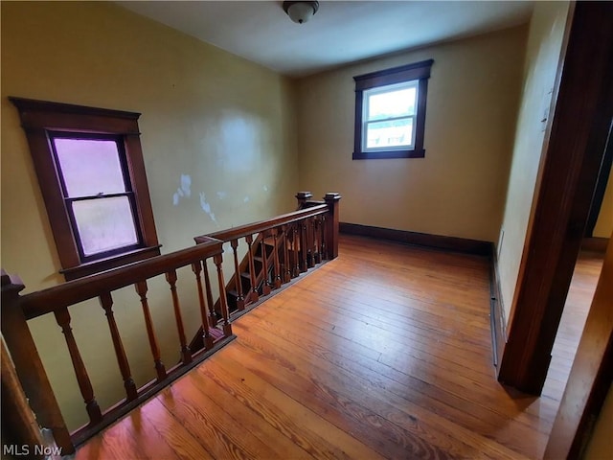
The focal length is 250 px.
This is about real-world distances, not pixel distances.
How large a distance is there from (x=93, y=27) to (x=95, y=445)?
2.88m

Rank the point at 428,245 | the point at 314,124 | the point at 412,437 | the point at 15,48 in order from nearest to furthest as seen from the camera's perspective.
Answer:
the point at 412,437 < the point at 15,48 < the point at 428,245 < the point at 314,124

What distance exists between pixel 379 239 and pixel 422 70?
7.29ft

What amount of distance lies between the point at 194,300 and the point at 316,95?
137 inches

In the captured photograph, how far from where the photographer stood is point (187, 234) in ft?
9.64

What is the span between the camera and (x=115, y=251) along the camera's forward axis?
7.88ft

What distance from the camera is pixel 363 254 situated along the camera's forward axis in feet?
10.6

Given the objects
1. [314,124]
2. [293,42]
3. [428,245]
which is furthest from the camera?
[314,124]

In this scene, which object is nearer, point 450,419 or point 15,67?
point 450,419

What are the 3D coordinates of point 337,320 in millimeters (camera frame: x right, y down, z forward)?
(237, 688, 1930)

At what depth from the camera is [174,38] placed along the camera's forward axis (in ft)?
8.49

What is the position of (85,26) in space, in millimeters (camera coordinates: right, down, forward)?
(-1766, -1628, 2029)

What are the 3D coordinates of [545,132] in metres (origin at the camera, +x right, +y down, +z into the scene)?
(1.06, -0.43, 1.13)

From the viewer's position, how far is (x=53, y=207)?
1.98 meters

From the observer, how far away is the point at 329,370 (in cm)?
148

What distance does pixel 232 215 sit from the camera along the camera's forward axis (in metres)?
3.45

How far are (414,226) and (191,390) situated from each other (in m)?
3.15

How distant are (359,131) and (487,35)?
1.65m

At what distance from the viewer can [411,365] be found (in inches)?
59.0

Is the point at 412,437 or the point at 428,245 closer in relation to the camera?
the point at 412,437

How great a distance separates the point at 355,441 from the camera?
3.66ft

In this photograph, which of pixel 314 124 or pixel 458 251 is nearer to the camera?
pixel 458 251

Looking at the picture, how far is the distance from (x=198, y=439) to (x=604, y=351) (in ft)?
4.87
